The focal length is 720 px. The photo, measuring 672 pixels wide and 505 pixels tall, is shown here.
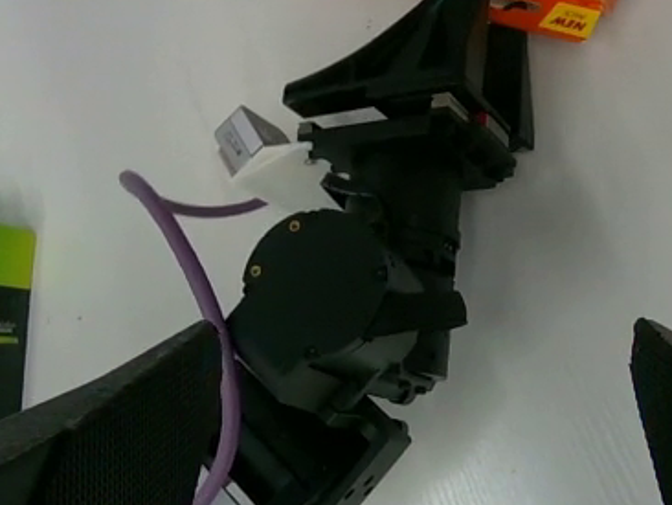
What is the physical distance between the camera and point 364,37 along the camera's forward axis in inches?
17.72

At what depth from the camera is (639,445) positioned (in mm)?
338

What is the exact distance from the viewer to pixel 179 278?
0.490 meters

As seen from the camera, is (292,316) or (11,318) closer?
(292,316)

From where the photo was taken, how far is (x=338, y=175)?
1.180ft

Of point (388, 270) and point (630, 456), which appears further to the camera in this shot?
point (630, 456)

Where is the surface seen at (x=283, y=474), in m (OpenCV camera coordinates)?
(-0.021, 0.092, 0.303)

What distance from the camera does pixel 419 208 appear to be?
0.328 meters

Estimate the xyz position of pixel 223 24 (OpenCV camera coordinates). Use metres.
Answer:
(-0.077, -0.158, 0.507)

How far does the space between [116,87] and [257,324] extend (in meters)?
0.342

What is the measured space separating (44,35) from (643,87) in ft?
1.511

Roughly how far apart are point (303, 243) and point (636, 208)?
190 mm

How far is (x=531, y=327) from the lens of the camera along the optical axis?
373 millimetres

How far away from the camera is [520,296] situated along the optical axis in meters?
0.378

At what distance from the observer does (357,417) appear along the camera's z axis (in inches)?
12.05

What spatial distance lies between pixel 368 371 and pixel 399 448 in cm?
6.9

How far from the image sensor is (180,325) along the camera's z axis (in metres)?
0.483

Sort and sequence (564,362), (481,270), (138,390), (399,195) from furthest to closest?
(481,270), (564,362), (399,195), (138,390)

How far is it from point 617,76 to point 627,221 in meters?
0.081

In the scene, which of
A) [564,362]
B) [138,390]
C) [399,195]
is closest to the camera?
[138,390]

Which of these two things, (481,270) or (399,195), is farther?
(481,270)

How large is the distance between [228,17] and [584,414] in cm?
35.1

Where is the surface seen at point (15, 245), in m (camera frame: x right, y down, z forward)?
(-0.227, -0.006, 0.544)
